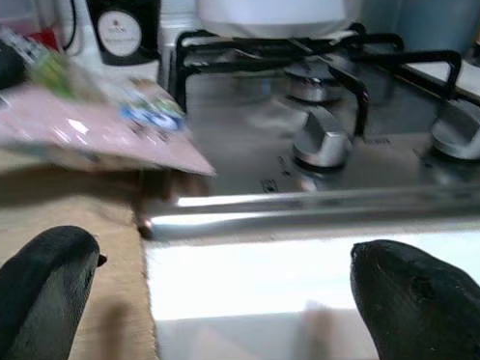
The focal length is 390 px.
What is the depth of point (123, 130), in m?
0.182
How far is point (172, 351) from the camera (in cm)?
16.1
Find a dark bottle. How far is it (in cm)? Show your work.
Location: (126, 13)
Edges: (93, 26), (158, 26)
Size in the image = 158 − 93 = 65 px
Real size ≈ 8.6 cm
Distance from the camera = focal length × real size / size in the image = 390 × 8.6 / 65 = 51.6 cm
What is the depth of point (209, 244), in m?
0.188
